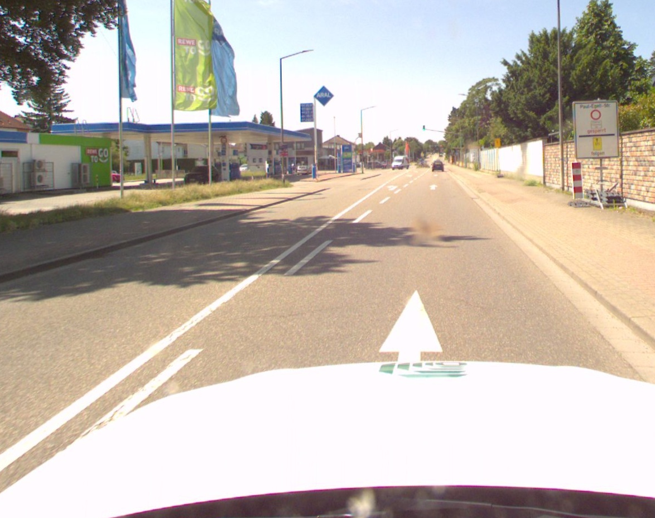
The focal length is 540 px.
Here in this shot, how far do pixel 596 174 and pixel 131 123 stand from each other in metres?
38.7

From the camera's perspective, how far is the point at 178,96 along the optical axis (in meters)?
24.7

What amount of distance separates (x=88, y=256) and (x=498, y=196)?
47.4ft

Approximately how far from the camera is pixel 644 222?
33.6 feet

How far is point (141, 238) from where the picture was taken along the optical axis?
12.8m

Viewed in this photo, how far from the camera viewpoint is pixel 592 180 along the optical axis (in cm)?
1671

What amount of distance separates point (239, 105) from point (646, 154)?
2136 centimetres

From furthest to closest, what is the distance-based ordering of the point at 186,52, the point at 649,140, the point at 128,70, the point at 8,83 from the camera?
the point at 186,52 > the point at 128,70 > the point at 8,83 > the point at 649,140

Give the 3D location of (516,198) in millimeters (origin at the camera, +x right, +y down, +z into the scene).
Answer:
(6841, -2076, 18585)

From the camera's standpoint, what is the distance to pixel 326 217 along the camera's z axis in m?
15.3

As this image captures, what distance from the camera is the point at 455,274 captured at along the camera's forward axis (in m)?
7.11

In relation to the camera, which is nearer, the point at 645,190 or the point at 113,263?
the point at 113,263

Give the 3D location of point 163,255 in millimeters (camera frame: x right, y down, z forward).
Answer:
(-2801, -135, 10357)

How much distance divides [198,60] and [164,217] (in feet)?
33.7

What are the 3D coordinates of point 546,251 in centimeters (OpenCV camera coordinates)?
(347, -8, 822)

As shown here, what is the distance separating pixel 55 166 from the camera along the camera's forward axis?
40.0 metres

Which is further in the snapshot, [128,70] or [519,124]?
[519,124]

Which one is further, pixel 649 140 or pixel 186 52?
pixel 186 52

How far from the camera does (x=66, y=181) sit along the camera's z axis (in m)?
41.1

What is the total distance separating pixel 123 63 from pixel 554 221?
1689 cm

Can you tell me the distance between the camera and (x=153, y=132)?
46.6 meters

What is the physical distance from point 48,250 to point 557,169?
60.6 ft

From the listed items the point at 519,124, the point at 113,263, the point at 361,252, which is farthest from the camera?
the point at 519,124
